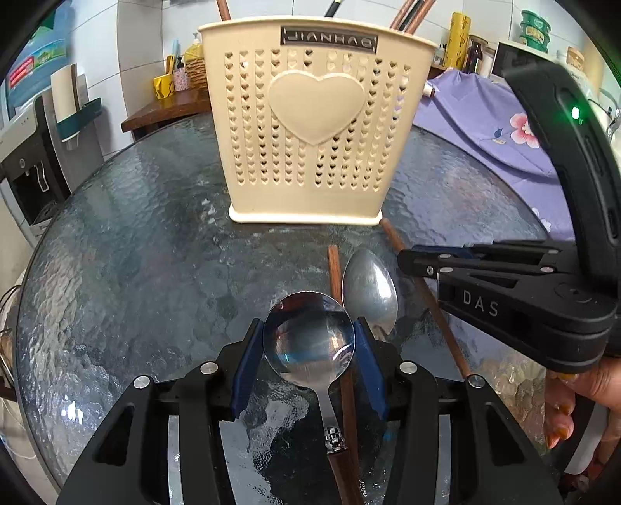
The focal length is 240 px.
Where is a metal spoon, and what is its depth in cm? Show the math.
Location: (369, 293)
Edges: (350, 257), (388, 333)
Size in pixels = √((388 − 350)² + (333 − 257)²) = 85 px
Real size ≈ 5.4 cm
Depth = focal length × real size ÷ size in pixels = 240 × 5.4 ÷ 85 = 15.2 cm
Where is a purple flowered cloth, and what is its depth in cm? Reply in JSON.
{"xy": [473, 113], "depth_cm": 57.6}
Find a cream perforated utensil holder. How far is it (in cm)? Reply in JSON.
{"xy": [315, 100], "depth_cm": 11.6}
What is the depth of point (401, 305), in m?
0.15
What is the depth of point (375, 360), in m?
0.08
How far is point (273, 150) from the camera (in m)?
0.15
